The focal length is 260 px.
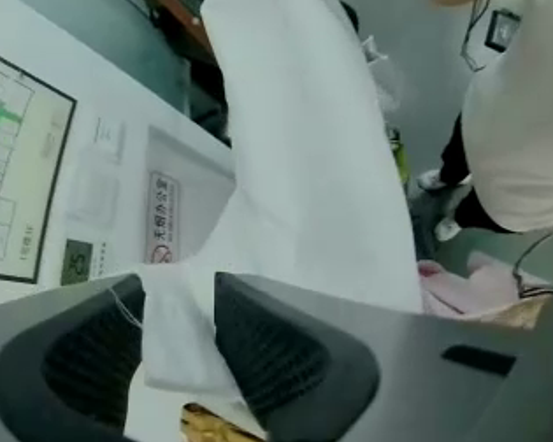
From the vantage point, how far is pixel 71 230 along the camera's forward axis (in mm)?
318

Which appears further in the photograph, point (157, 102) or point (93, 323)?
point (157, 102)

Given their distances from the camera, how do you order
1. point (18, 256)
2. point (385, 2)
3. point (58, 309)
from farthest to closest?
point (385, 2)
point (18, 256)
point (58, 309)

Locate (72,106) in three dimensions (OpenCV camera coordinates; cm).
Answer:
(-32.3, -17.6, 31.4)

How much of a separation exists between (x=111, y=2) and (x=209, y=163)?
38.41 inches

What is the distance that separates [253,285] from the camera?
0.110 m

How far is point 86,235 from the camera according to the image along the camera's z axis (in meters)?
0.345

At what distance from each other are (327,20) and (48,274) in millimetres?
421

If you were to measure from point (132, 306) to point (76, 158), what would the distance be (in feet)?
1.189

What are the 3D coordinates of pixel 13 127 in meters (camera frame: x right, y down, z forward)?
(-0.341, -0.106, 0.221)

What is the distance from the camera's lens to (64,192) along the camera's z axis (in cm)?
30.5

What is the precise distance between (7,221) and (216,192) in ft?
2.065

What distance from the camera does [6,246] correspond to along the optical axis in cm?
22.4

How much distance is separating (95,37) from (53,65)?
2.397 feet

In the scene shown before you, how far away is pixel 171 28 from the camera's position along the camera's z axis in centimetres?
90.1

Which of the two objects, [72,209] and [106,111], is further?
[106,111]

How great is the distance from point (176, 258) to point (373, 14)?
7.191 ft

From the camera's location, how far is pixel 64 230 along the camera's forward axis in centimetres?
30.6

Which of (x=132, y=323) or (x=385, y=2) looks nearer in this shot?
(x=132, y=323)

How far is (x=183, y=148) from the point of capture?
0.658m

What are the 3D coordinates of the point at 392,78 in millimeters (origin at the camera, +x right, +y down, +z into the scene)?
(434, -464, 868)

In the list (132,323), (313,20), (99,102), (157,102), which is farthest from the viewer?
(157,102)

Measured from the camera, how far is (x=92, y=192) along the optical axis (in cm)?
35.6
